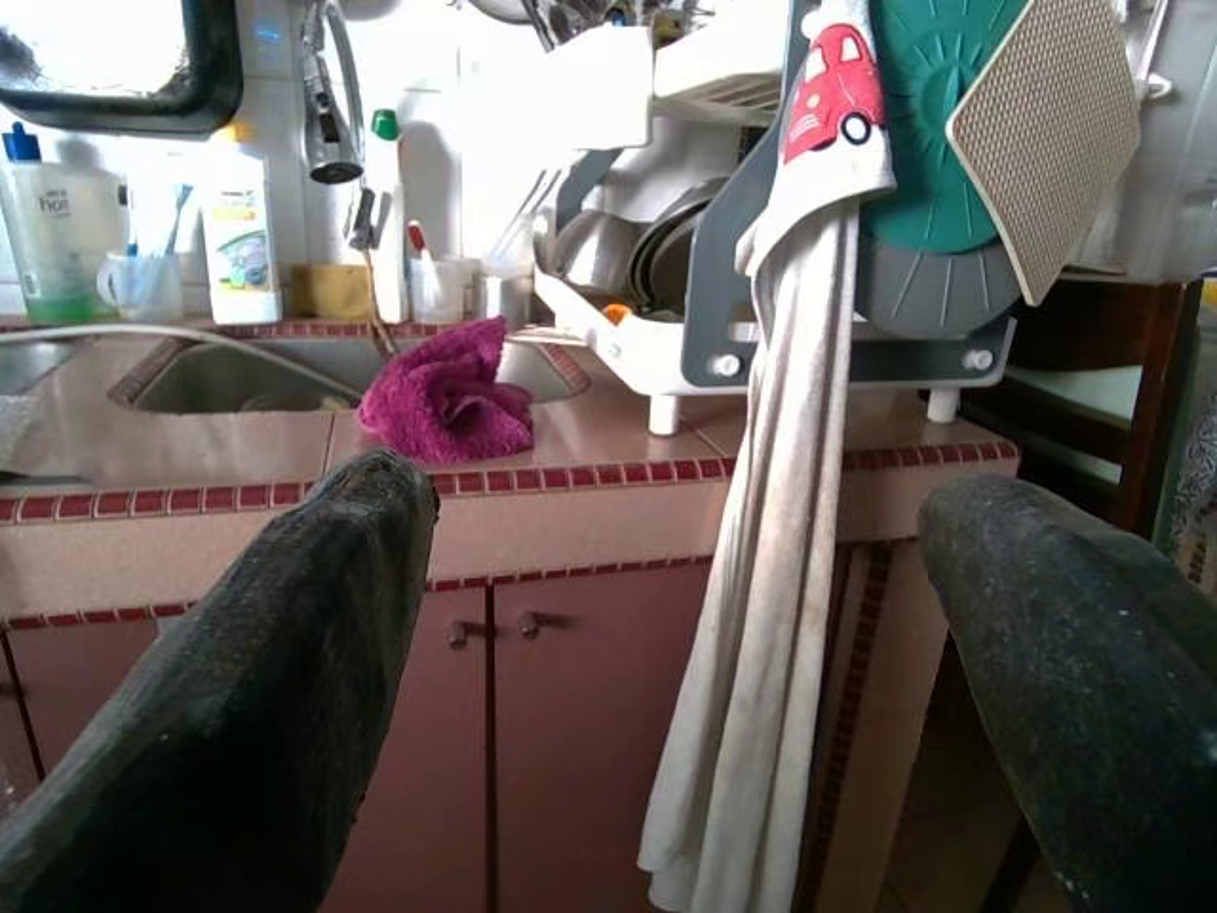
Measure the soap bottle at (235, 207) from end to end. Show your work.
True size: about 21.6 cm
Endpoints: (227, 127), (248, 322)
Size in the image = sqrt((248 - 227)^2 + (322 - 127)^2) = 196 px
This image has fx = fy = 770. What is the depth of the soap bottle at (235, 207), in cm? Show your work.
Depth = focal length * true size / size in the image = 770 * 21.6 / 196 = 84.9 cm
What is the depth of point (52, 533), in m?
0.452
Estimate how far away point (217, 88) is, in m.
0.806
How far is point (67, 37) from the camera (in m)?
0.776
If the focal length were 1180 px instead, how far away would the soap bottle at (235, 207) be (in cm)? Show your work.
Depth = focal length * true size / size in the image = 1180 * 21.6 / 196 = 130.0 cm
